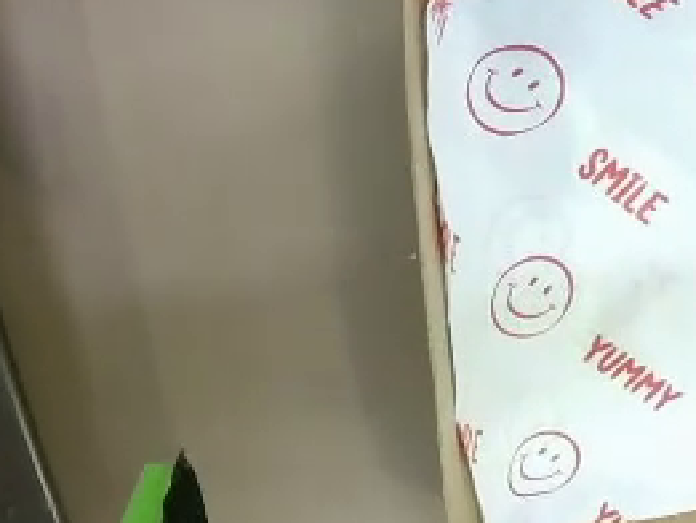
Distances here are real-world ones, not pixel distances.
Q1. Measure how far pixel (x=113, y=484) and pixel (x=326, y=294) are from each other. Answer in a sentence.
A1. The estimated distance from pixel (x=326, y=294) to pixel (x=113, y=484) is 74 millimeters.

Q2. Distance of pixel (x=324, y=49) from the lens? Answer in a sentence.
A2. The range from the camera to pixel (x=324, y=49) is 175 millimeters.

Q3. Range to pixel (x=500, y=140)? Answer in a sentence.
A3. From the viewpoint of this photo, pixel (x=500, y=140) is 179 millimeters away.

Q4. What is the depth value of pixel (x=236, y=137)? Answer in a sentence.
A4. Looking through the camera, pixel (x=236, y=137) is about 184 millimeters away.

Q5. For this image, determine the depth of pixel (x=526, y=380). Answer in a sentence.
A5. The distance between the lens and pixel (x=526, y=380) is 201 millimeters.

